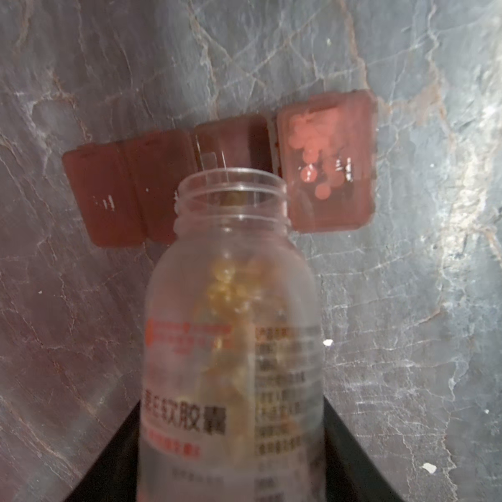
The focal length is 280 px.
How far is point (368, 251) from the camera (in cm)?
12.1
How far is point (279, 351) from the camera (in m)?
0.063
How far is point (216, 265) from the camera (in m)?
0.067
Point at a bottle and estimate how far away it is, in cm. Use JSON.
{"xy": [232, 375], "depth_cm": 5.9}
